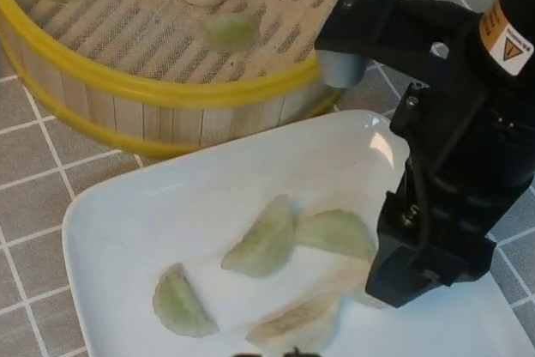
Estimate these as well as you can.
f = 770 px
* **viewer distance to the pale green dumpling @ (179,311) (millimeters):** 435
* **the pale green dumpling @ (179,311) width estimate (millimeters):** 25
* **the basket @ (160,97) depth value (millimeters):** 442
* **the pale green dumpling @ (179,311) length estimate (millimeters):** 39
